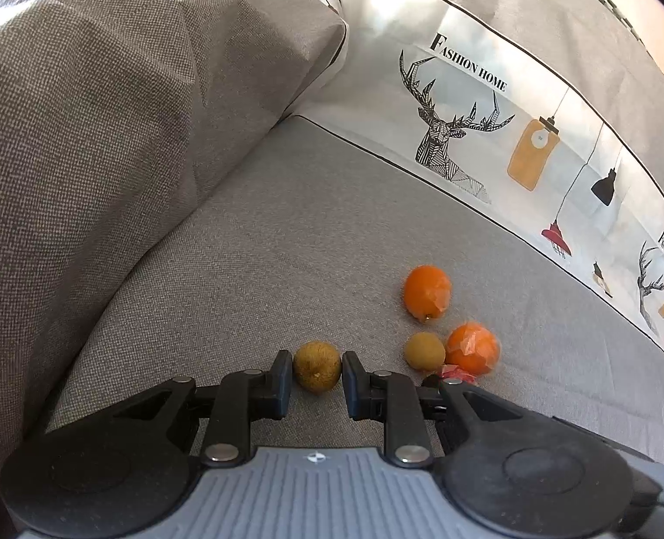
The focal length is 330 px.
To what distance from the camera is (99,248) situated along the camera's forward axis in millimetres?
105

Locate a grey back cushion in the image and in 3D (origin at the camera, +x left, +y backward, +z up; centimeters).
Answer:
[110,120], at (7.7, -8.6, 5.4)

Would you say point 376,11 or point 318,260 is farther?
point 376,11

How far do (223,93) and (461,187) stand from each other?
1.116ft

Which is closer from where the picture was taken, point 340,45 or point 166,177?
point 166,177

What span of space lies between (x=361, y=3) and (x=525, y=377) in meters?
0.48

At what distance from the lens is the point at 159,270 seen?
0.16 meters

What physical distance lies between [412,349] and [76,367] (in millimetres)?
191

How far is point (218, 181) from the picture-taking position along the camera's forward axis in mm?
206

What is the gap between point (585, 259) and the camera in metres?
0.45

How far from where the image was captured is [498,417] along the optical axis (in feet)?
0.24

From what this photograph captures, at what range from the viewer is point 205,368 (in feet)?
0.50

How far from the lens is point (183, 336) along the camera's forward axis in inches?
5.93

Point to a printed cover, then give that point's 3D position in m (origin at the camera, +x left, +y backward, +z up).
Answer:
(479, 134), at (-0.221, -0.417, 0.201)

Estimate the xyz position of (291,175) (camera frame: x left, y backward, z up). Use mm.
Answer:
(35, -274, 82)

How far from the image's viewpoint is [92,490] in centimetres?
3.6

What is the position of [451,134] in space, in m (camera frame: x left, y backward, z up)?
(-0.172, -0.415, 0.195)

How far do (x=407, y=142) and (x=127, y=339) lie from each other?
0.40 m

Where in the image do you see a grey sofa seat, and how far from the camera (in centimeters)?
[250,233], 21.4 centimeters

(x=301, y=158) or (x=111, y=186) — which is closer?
(x=111, y=186)
